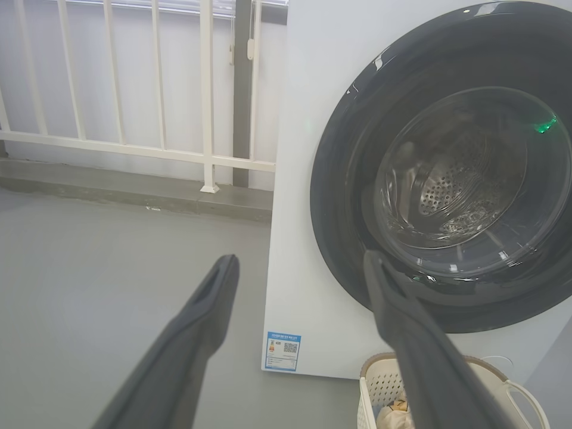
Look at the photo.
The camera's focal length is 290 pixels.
sensor-to-spot at pixel x=256, y=61 distance: 119.1 cm
sensor-to-spot at pixel x=139, y=313 distance: 78.0 cm
sensor-to-spot at pixel x=320, y=308 distance: 53.8 cm
sensor-to-spot at pixel x=147, y=50 distance: 123.8 cm
sensor-to-spot at pixel x=388, y=42 distance: 37.3 cm
sensor-to-spot at pixel x=283, y=210 distance: 47.1 cm
line length the spot at pixel x=147, y=50 to the spot at pixel x=139, y=313: 104.0 cm
